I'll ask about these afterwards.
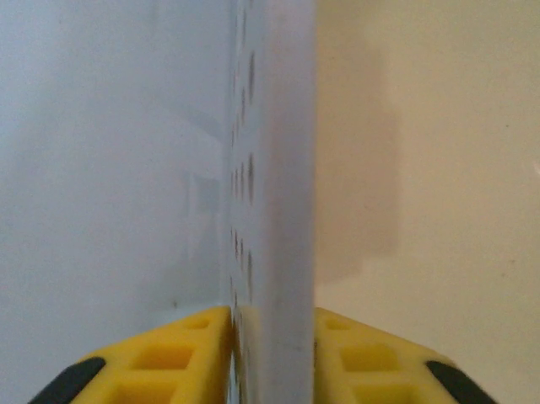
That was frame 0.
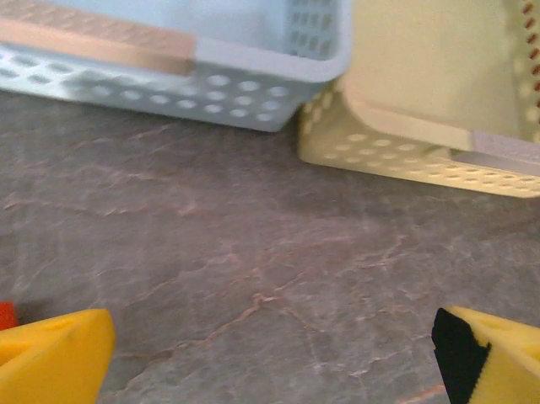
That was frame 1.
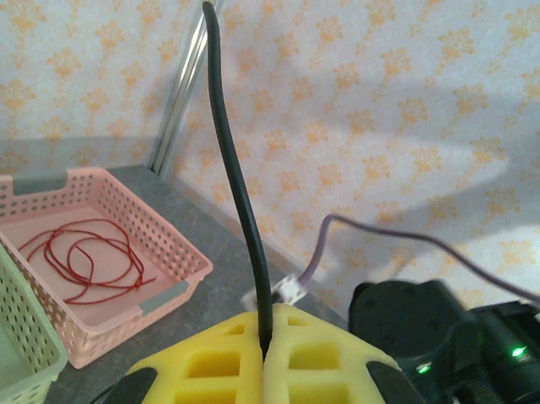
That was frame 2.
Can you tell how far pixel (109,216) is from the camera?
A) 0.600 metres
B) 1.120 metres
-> A) 0.600 metres
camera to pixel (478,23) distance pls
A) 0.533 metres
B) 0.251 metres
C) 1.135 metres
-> A) 0.533 metres
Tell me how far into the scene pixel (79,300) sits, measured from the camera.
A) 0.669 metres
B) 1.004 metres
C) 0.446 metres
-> C) 0.446 metres
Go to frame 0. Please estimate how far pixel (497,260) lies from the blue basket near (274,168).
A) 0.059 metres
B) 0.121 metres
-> B) 0.121 metres
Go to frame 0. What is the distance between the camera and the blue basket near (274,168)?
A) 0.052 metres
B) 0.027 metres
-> A) 0.052 metres
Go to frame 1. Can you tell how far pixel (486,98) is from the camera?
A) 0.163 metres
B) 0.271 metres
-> B) 0.271 metres
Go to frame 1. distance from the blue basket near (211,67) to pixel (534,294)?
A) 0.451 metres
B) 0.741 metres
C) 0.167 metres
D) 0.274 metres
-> D) 0.274 metres
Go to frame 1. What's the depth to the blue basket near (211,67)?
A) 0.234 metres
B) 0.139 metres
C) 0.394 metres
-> B) 0.139 metres
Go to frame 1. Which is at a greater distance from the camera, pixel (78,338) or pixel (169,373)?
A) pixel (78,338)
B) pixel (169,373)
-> B) pixel (169,373)
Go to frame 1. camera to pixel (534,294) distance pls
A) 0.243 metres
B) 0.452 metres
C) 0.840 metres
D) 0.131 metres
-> A) 0.243 metres
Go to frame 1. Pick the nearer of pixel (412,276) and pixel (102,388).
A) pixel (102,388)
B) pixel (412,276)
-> A) pixel (102,388)
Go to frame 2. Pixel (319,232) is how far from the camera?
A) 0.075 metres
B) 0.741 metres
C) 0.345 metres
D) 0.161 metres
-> B) 0.741 metres
